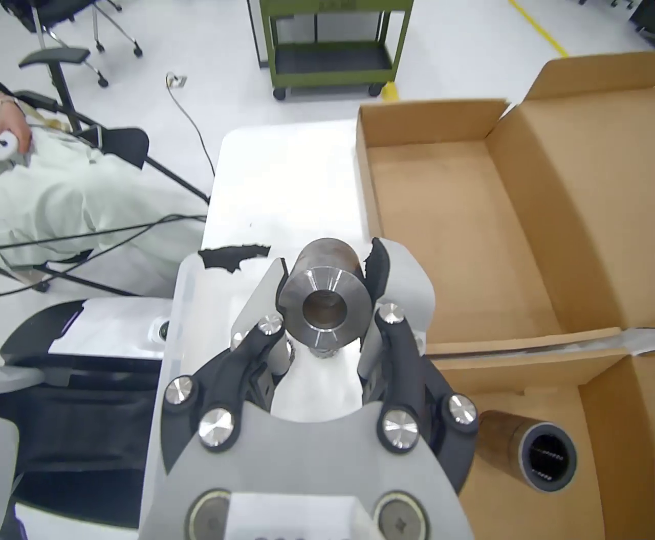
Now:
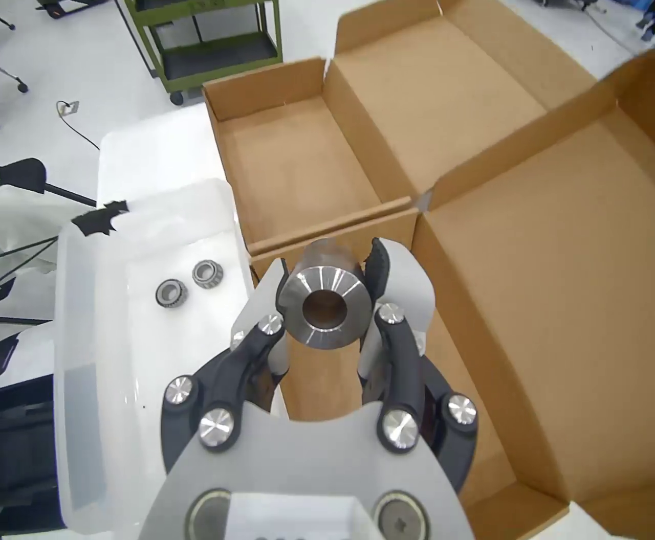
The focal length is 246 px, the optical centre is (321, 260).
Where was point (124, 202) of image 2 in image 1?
[268, 246]
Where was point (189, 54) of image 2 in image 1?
[300, 52]
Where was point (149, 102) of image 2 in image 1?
[254, 93]
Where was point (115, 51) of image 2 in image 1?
[230, 35]
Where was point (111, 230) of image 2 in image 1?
[238, 266]
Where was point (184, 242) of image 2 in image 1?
hidden
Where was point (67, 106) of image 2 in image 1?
[175, 79]
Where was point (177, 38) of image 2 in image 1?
[294, 33]
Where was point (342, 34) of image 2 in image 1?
[542, 80]
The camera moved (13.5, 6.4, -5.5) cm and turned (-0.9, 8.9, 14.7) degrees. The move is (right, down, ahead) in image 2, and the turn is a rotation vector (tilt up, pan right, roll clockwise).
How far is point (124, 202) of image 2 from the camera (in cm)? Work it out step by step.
In image 1: (268, 246)
Lens distortion: too large to triangulate
Depth ~ 25.8 cm
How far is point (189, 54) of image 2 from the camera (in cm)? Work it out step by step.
In image 1: (300, 52)
Lens distortion: too large to triangulate
Depth ~ 123.5 cm
